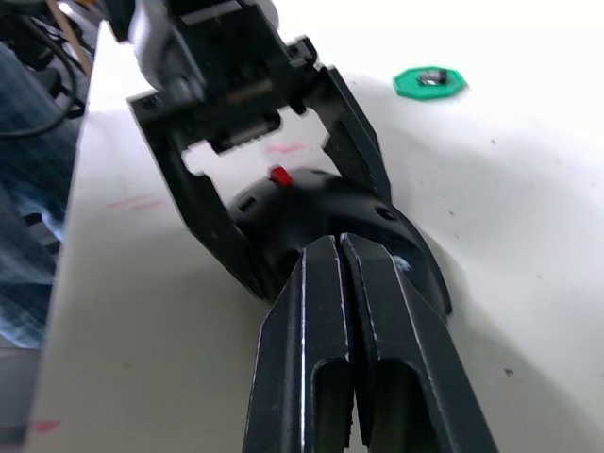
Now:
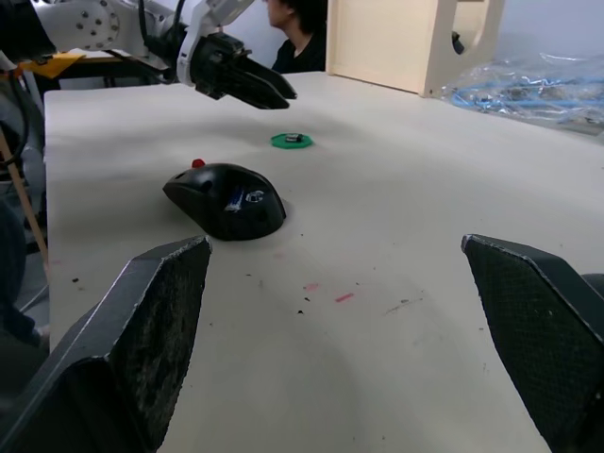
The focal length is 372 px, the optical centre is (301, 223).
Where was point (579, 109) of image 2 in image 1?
out of view
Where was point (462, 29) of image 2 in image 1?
out of view
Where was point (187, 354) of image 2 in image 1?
on the gripper
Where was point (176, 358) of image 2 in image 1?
on the gripper
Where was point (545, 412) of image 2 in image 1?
on the gripper
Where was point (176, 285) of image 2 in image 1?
on the gripper
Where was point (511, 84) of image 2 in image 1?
out of view
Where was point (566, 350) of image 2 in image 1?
on the gripper
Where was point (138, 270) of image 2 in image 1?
on the gripper
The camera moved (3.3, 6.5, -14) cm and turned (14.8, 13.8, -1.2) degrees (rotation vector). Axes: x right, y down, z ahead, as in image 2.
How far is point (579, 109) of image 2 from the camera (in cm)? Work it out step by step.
Same point in image 1: out of view, so can't triangulate
Estimated depth ≈ 51.4 cm
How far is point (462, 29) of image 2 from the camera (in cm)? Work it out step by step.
Same point in image 1: out of view, so can't triangulate
Estimated depth ≈ 64.3 cm
